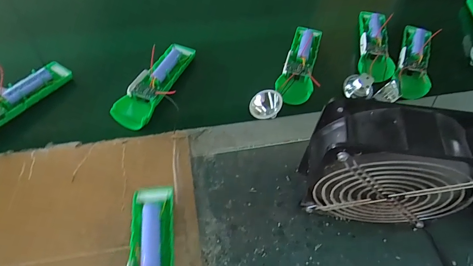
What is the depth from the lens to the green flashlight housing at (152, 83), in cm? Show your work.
Opposite edges: (179, 44), (122, 126)
Physical size across the line of sight: about 14.2 cm
Size in the image = sqrt((179 - 122)^2 + (126 - 44)^2) = 100 px
Focal length: about 320 px
Depth = focal length * physical size / size in the image = 320 * 14.2 / 100 = 45.4 cm
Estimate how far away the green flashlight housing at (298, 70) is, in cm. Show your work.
Opposite edges: (303, 27), (291, 105)
Physical size across the line of sight: about 11.8 cm
Size in the image = sqrt((303 - 291)^2 + (105 - 27)^2) = 79 px
Depth = focal length * physical size / size in the image = 320 * 11.8 / 79 = 47.8 cm
